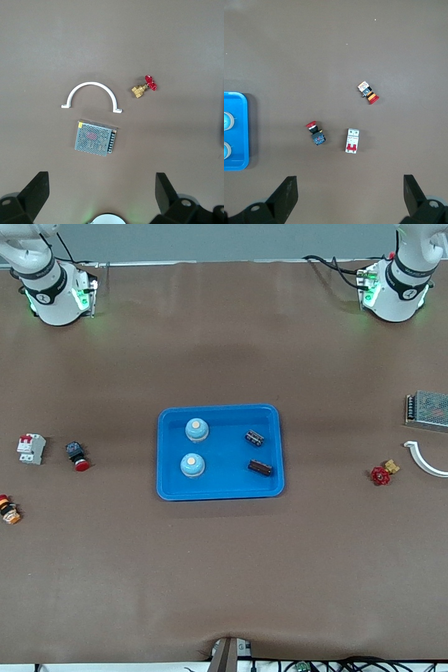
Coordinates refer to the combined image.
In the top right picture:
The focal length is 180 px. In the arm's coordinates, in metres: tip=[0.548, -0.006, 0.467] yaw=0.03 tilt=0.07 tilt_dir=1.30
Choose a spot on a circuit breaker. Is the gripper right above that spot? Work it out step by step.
Circuit breaker: at (353, 139)
Where the gripper would land: (355, 122)
Gap right in the image ≈ -0.005 m
Gap up in the image ≈ -0.046 m
Image right, in the arm's axes = (cos(yaw), sin(yaw)) = (cos(0.03), sin(0.03)) = (1.000, 0.030)
Image up, in the arm's axes = (-sin(yaw), cos(yaw)) = (-0.030, 1.000)
Move = gap right × image right + gap up × image up = -0.005 × (1.000, 0.030) + (-0.046) × (-0.030, 1.000) = (-0.004, -0.046) m
Goal = tip + move = (0.548, -0.006) + (-0.004, -0.046) = (0.544, -0.052) m
Distance to move = √((-0.004)² + (-0.046)²) = 0.046 m
Lined up (within 0.02 m)? 0.046 ≥ 0.02, so no
